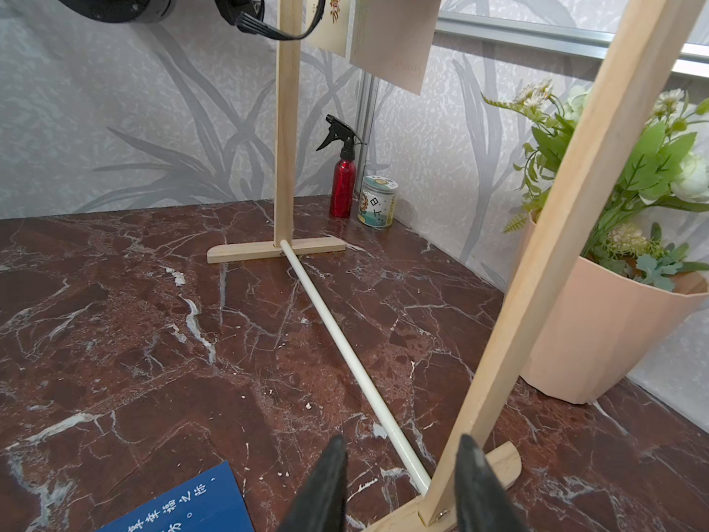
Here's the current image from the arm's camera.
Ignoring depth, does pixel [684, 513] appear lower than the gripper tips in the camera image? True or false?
true
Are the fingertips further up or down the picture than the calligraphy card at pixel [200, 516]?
up
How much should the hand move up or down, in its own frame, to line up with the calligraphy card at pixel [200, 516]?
17.4 centimetres down
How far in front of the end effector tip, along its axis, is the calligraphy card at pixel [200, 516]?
7.2 centimetres
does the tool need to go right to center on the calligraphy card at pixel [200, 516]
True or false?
false
